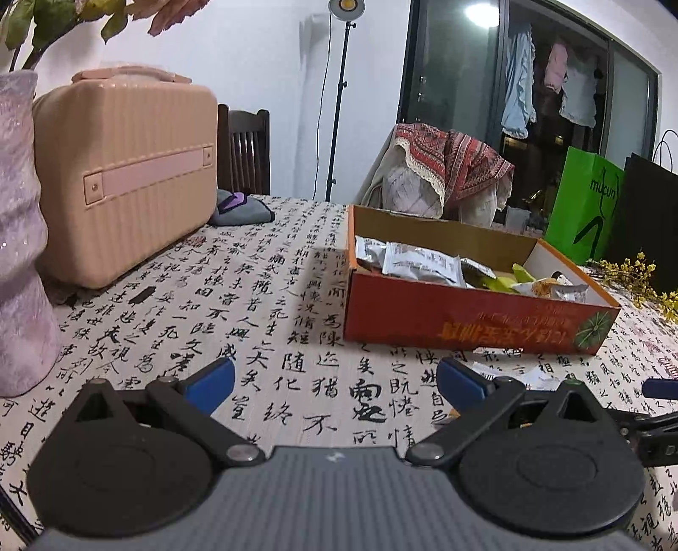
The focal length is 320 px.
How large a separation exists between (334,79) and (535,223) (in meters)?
3.009

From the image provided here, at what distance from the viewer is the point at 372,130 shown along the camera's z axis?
5.647 ft

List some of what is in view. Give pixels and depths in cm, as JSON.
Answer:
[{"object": "pink case", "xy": [127, 170], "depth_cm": 27.8}, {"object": "calligraphy tablecloth", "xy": [263, 297], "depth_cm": 32.8}]

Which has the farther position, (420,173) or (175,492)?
(420,173)

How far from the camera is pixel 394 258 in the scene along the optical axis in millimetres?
306

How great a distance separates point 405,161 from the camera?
1.161 m

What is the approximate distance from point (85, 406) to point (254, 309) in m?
0.245

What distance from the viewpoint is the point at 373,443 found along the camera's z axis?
18.8 cm

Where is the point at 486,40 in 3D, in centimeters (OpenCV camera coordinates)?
(101.4, -164.2, 149.3)

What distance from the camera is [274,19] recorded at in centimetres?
94.9

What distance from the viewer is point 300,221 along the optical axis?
1.879 ft

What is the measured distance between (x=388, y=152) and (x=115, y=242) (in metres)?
1.138

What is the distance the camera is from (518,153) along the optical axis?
110.33 inches

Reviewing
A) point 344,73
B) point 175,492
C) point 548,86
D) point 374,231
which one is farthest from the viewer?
point 548,86

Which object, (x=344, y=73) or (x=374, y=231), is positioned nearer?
(x=374, y=231)

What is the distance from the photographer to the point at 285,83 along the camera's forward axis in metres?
1.308

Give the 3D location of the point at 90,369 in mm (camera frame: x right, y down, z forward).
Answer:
(-204, 72, 197)

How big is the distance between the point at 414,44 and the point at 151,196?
1.990 meters
